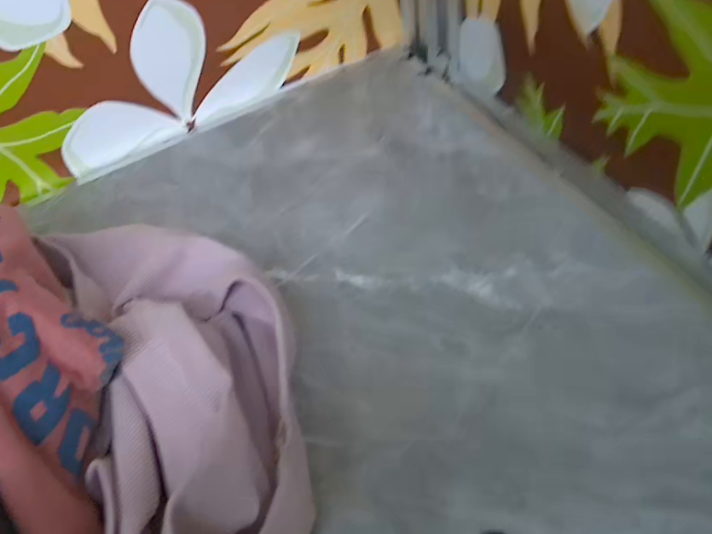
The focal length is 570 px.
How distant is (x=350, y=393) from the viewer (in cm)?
30.1

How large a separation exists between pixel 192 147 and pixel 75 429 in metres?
0.290

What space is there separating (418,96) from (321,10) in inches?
4.62

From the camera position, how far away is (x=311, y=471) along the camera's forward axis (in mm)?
276

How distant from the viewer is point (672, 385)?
29.7cm

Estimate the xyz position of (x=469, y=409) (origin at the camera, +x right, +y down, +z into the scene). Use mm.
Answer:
(46, 60, 293)

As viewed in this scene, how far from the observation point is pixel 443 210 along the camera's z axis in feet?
1.247

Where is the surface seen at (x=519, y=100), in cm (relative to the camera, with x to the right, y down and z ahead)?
(11.9, -12.4, 50.7)

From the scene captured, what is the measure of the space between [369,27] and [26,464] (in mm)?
454

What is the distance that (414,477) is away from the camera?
273mm

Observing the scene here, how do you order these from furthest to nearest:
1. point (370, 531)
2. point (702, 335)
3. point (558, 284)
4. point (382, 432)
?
point (558, 284)
point (702, 335)
point (382, 432)
point (370, 531)

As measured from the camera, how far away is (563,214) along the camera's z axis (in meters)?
0.368

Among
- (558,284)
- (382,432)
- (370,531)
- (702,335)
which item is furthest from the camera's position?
(558,284)

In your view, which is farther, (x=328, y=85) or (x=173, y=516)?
(x=328, y=85)

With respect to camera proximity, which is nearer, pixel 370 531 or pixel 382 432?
pixel 370 531

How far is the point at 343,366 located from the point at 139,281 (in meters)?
0.119

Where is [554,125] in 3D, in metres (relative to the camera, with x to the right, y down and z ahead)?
(0.136, -0.099, 0.482)

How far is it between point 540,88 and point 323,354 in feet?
0.907

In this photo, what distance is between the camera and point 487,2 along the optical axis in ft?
1.617

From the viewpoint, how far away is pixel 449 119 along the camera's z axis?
0.437 metres

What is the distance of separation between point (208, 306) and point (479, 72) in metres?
0.342

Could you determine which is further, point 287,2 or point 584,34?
point 287,2

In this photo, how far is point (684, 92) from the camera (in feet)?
1.208
